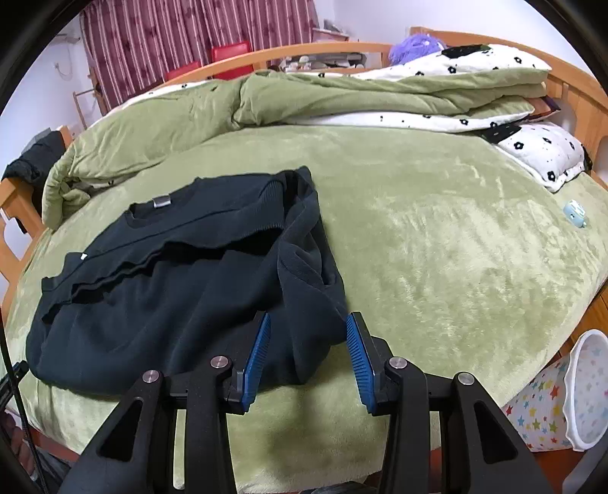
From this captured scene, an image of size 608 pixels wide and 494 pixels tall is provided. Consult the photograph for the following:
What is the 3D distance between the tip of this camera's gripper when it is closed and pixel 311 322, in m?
0.003

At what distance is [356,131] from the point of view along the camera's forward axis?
1.504ft

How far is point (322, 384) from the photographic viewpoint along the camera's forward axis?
156mm

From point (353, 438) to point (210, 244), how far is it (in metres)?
0.198

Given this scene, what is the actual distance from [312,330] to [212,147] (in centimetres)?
57.2

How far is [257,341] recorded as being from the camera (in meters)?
0.091

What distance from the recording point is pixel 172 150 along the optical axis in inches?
21.87

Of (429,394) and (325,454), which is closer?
(429,394)

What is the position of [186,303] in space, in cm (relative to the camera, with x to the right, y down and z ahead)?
(-10.8, 3.9, 18.4)

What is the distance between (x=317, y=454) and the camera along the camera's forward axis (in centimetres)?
12.2

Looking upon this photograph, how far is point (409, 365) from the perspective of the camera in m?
0.074

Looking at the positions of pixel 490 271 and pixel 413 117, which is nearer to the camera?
pixel 490 271

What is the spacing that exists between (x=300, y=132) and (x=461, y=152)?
363 millimetres

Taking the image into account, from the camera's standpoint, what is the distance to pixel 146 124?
53.7 cm

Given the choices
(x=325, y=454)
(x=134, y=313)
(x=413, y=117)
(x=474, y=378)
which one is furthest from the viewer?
(x=413, y=117)

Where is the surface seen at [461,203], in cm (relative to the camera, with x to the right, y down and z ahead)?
(20.7, -7.5, 26.3)

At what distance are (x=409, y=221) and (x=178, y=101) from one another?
0.849 metres

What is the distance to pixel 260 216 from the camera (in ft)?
0.659

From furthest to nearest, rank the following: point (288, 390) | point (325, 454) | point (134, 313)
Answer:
point (134, 313)
point (288, 390)
point (325, 454)

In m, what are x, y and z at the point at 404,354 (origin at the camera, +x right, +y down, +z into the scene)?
(0.075, 0.075, 0.162)

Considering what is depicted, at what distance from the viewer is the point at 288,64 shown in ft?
4.361

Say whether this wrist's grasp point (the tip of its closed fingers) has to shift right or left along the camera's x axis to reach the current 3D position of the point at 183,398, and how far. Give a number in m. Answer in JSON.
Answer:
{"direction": "left", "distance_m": 0.044}

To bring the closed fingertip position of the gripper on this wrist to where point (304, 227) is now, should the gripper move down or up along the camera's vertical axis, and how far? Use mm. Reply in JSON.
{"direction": "up", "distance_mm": 62}

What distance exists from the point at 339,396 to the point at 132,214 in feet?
1.498

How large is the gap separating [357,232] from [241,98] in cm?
58.7

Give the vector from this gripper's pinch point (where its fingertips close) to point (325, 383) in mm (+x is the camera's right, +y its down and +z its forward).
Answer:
(12, 56, 28)
